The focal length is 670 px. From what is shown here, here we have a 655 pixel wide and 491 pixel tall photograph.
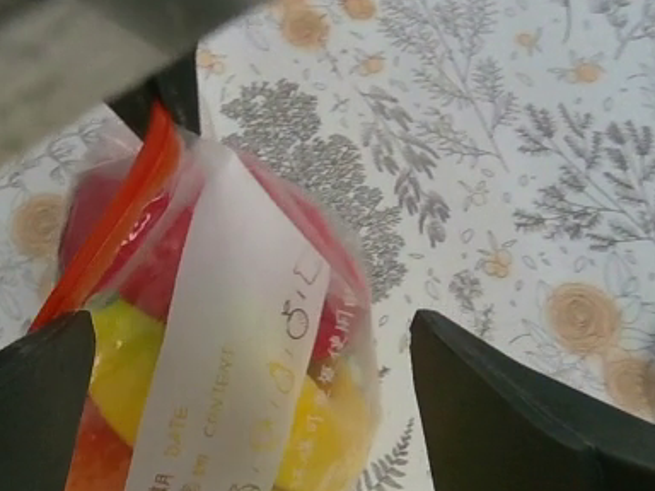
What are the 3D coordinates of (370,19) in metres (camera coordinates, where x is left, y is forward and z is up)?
(-0.027, 0.433, 0.145)

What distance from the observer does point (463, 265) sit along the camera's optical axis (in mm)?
381

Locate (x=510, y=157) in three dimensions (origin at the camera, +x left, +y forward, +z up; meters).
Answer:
(-0.106, 0.406, 0.052)

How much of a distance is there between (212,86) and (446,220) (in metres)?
0.163

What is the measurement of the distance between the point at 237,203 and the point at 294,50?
272 mm

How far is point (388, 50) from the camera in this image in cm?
42.6

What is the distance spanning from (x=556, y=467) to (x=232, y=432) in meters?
0.117

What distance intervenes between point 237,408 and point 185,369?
0.023m

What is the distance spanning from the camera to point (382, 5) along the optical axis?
43.7cm

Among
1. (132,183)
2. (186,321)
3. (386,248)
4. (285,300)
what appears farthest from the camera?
(386,248)

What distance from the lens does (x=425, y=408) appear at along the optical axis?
14.2cm

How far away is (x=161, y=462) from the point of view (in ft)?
0.548

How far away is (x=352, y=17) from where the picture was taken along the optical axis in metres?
0.433

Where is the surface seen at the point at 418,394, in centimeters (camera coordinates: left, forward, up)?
(-1.9, 14.7, -3.2)

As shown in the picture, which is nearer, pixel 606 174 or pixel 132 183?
pixel 132 183

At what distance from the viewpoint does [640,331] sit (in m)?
0.375

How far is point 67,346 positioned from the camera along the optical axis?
125 mm

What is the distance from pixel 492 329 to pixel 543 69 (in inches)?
6.74

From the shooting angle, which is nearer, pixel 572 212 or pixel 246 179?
pixel 246 179

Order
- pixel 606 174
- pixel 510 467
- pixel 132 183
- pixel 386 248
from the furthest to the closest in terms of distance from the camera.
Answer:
pixel 606 174
pixel 386 248
pixel 132 183
pixel 510 467

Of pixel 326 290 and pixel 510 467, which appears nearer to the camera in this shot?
pixel 510 467

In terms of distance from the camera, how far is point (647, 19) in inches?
17.55

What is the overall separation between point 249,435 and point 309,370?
0.090 ft
